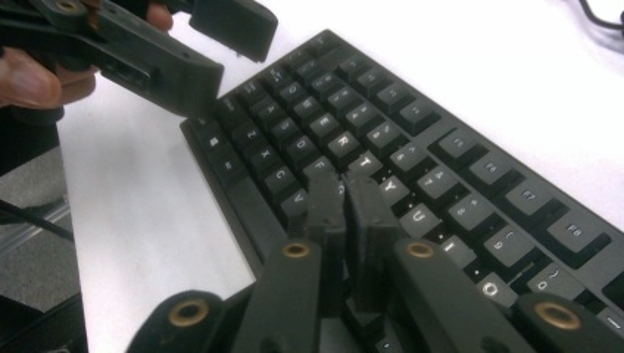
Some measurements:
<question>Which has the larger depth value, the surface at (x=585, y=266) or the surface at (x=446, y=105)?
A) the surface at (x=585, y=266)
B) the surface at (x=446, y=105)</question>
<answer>B</answer>
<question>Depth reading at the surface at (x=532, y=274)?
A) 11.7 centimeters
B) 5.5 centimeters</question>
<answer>A</answer>
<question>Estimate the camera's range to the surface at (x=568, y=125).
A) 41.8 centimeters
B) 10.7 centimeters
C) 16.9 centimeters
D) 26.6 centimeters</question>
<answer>C</answer>
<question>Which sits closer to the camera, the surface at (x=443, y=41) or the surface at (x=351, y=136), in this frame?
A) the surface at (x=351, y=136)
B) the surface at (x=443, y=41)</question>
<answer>A</answer>
